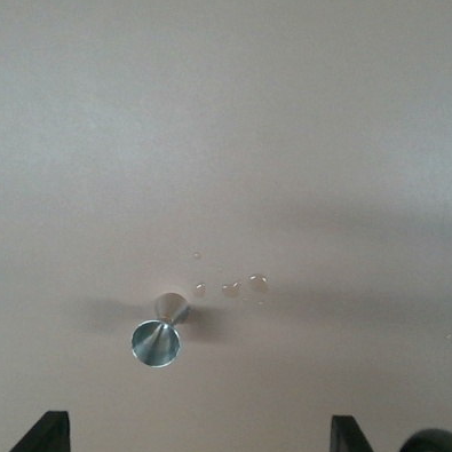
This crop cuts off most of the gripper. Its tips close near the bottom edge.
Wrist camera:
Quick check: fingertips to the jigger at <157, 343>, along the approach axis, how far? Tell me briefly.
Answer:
About 271 mm along the axis.
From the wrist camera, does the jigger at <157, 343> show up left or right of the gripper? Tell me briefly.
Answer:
It's left for the jigger at <157, 343>.
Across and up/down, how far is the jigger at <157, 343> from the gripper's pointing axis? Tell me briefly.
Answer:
You'd move 60 mm to the left and 35 mm down.
